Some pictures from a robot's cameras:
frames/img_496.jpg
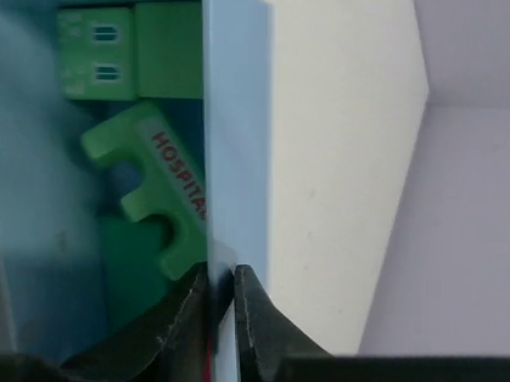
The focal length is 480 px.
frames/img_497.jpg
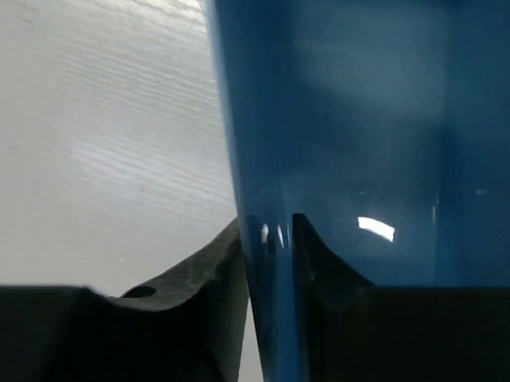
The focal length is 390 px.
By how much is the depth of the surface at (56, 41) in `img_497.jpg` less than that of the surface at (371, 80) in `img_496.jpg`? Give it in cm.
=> 32.9 cm
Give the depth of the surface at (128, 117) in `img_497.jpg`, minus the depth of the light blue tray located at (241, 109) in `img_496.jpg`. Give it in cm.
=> 2.8 cm
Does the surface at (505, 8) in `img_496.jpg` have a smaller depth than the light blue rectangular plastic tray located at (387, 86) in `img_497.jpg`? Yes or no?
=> No
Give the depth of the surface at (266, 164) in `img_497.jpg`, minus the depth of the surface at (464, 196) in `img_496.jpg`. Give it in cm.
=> -52.6 cm
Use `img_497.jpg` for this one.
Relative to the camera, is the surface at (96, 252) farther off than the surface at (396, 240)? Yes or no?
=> Yes
